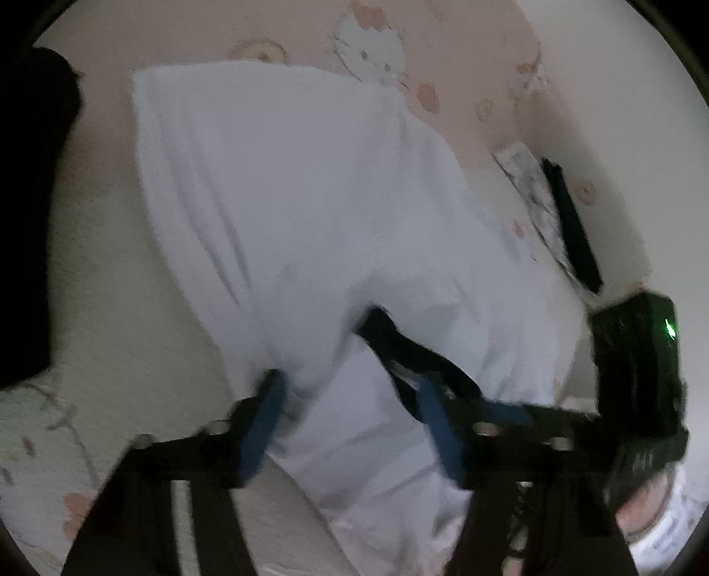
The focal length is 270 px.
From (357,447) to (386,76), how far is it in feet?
1.595

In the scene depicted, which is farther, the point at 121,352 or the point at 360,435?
the point at 360,435

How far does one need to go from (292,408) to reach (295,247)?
0.392 ft

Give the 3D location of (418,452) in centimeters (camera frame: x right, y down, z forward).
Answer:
(5.3, 12.3, 19.0)

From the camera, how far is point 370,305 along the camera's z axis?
0.727ft

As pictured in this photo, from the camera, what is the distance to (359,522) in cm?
15.2

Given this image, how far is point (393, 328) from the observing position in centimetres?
21.7

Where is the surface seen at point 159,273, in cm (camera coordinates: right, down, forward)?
(-13.9, -1.9, 16.0)

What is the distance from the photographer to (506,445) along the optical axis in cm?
6.3

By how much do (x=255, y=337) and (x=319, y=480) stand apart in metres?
0.109

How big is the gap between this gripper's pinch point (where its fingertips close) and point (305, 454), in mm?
81

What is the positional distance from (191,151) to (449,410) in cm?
26.0

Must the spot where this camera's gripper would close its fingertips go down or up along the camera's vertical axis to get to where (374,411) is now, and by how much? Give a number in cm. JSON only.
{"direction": "down", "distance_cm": 4.8}

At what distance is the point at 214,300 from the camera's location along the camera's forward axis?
171 mm

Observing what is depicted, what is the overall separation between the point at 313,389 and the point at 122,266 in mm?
170

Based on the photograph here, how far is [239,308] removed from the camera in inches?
6.93

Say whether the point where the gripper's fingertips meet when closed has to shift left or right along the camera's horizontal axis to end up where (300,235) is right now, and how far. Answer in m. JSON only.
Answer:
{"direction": "left", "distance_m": 0.041}

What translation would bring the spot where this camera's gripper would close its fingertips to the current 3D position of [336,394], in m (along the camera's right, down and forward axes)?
(-0.011, 0.032, 0.052)

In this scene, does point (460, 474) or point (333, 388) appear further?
point (333, 388)

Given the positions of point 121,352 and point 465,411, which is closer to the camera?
point 465,411

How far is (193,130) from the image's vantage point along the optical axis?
185 mm

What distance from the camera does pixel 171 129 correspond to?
17.5 cm

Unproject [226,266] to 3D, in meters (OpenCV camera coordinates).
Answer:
(-0.089, -0.023, 0.179)

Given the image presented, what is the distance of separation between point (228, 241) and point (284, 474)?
0.169 metres

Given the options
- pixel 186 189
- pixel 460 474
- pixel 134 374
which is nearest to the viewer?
pixel 460 474

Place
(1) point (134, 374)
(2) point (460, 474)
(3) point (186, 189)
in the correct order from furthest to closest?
(3) point (186, 189) → (1) point (134, 374) → (2) point (460, 474)

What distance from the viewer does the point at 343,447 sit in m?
0.171
